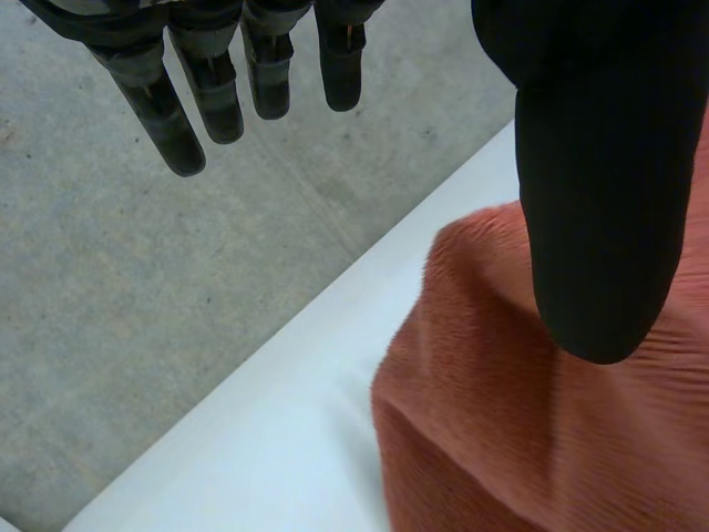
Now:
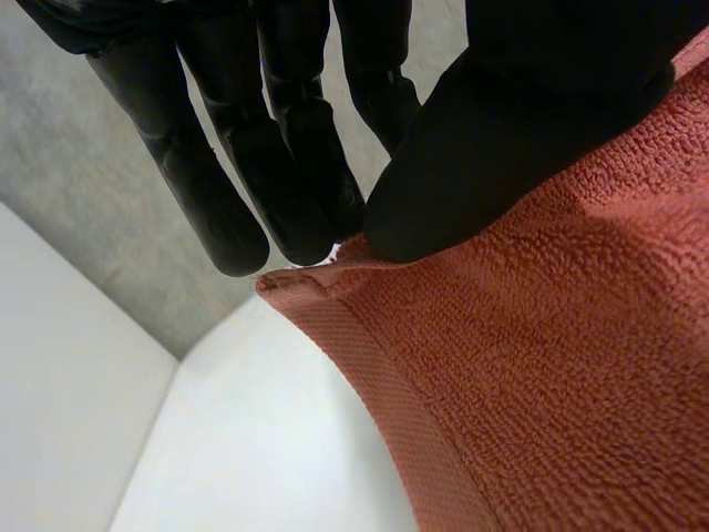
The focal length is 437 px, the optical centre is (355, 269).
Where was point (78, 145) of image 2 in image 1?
out of view
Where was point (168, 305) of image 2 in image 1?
[37, 486]
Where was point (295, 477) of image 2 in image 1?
out of view
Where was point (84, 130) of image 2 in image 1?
out of view
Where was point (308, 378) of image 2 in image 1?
out of view
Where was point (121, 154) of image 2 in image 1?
out of view
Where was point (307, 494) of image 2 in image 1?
out of view
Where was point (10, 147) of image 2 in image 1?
out of view
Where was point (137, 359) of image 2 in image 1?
out of view
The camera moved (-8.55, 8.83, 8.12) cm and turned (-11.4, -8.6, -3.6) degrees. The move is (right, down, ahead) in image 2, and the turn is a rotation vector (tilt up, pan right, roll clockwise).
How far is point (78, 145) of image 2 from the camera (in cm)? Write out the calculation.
Same point in image 1: out of view, so can't triangulate
Estimated depth ≈ 50.1 cm
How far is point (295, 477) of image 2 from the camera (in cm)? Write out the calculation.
Same point in image 1: out of view, so can't triangulate
Estimated depth ≈ 21.9 cm
